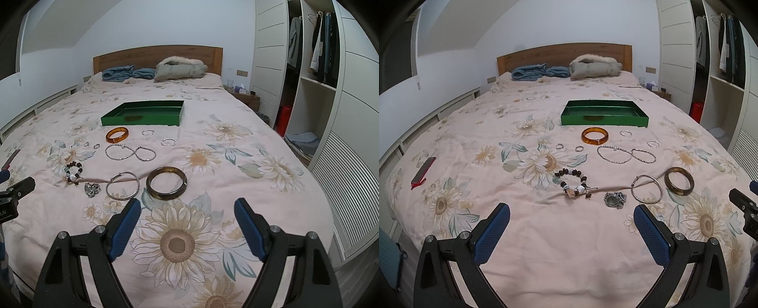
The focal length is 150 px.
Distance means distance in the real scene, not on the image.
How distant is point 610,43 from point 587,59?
0.530 m

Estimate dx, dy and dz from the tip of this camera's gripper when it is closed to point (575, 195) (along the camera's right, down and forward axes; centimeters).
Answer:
(0.8, 2.5, 12.4)

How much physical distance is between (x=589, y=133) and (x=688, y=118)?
543 mm

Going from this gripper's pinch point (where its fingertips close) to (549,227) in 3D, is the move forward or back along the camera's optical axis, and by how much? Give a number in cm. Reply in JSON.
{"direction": "forward", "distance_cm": 8.0}

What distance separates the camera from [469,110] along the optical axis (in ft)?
2.969

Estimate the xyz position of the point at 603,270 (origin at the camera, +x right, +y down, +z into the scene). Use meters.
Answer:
(0.042, 0.146, 0.152)

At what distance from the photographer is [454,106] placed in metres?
1.373

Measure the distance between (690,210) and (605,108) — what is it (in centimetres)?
53.1

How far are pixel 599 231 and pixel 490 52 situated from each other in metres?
2.482

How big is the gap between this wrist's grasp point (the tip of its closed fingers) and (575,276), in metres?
0.119

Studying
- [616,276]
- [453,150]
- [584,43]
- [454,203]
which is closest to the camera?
[616,276]

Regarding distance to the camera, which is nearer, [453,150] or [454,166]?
[454,166]

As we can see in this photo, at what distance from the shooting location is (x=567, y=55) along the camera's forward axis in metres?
1.524

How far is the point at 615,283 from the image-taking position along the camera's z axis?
0.440 feet

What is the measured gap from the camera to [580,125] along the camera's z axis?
1.547 ft

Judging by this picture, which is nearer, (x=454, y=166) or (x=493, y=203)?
(x=493, y=203)

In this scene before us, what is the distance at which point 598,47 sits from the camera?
1.430 m

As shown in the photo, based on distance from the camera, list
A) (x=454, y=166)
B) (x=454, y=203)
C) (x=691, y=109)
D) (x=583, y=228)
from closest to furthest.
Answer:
(x=583, y=228), (x=454, y=203), (x=454, y=166), (x=691, y=109)

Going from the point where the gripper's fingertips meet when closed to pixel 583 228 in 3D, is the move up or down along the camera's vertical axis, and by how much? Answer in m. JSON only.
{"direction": "down", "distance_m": 0.068}

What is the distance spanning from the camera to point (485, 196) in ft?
0.816

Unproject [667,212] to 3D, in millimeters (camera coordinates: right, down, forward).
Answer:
(170, 90, 207)

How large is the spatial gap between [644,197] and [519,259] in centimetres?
23.7

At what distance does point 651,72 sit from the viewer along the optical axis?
1.592m

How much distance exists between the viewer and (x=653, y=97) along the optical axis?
80.3 cm

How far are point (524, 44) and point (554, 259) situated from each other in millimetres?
2236

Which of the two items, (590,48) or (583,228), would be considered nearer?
(583,228)

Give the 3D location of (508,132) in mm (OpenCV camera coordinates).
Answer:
(-219, -100, 468)
